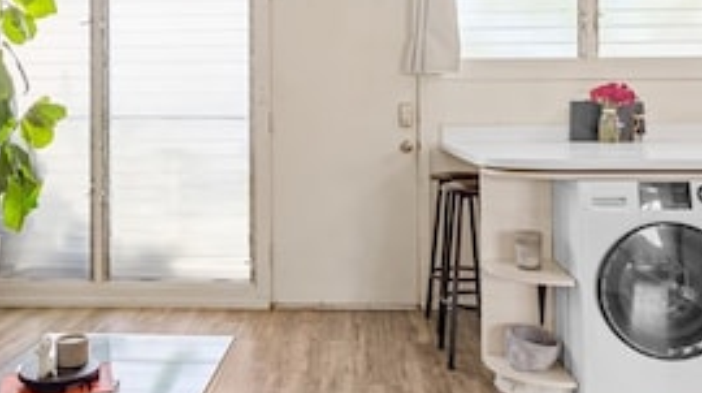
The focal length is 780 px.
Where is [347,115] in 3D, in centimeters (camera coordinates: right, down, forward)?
(-3, -48, 449)

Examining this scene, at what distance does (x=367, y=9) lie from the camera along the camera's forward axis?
4.43 meters

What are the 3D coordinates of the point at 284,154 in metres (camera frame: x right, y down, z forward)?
(-0.39, -0.25, 4.51)

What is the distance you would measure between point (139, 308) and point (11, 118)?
1328 mm

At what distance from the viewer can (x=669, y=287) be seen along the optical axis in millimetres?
3035

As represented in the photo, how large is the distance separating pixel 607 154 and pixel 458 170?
1432 millimetres

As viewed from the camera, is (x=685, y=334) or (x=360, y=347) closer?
(x=685, y=334)

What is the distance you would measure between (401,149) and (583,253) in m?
1.71

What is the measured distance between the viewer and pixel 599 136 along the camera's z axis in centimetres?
405

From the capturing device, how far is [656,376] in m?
3.03

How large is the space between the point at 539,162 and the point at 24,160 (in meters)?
2.66

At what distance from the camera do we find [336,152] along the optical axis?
4.52 meters

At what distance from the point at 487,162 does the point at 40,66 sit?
283cm

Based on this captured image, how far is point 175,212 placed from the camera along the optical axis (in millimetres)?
4595

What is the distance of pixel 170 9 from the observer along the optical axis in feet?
14.6

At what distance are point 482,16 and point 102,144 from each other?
2344 mm

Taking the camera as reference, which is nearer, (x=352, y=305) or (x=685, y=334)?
(x=685, y=334)

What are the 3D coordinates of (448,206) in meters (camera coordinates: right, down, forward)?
(0.48, 0.04, 3.96)

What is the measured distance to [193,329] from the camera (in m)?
4.19

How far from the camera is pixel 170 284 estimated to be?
4.61 metres
